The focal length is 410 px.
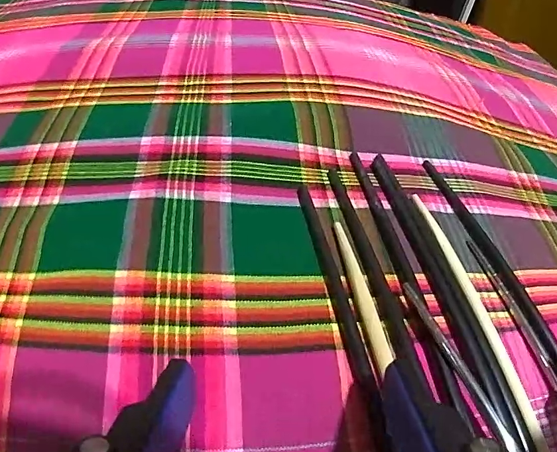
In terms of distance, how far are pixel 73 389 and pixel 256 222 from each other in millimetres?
95

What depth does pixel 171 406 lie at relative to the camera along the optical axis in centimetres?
9.1

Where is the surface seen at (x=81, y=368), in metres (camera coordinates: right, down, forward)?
(-0.064, 0.045, 0.115)

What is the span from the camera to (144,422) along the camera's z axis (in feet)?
0.261

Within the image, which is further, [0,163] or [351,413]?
[0,163]

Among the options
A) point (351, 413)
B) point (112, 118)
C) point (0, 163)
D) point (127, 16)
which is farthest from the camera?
point (127, 16)

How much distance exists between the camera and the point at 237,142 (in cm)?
19.6

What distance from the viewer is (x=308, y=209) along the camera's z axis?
17.5cm

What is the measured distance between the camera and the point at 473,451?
0.066 metres

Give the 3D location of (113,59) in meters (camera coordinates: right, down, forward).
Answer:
(-0.110, -0.114, 0.242)

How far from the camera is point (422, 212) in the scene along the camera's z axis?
0.185m

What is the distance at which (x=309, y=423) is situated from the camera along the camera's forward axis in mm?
116

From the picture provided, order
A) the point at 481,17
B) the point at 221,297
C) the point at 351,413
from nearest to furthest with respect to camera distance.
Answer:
1. the point at 351,413
2. the point at 221,297
3. the point at 481,17

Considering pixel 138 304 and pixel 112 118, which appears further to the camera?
pixel 112 118

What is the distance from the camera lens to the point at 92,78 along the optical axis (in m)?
0.223

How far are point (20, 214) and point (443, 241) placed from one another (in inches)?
7.34

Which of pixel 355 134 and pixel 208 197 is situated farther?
pixel 355 134

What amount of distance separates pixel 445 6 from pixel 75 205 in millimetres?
1519

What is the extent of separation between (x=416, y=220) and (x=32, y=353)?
6.57 inches

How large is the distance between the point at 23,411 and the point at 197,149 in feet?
0.444

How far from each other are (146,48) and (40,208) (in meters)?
0.156

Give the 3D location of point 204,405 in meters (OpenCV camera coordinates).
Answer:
(-0.023, 0.055, 0.115)

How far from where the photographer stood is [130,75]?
229 millimetres
